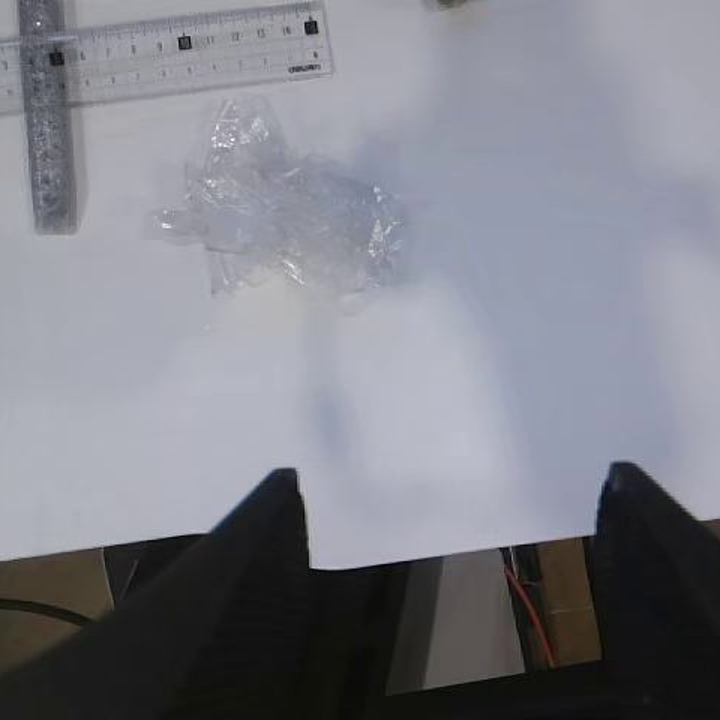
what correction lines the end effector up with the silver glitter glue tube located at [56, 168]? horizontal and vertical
15.5cm to the left / 0.9cm up.

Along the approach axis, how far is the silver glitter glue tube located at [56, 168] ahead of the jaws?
20.6cm.

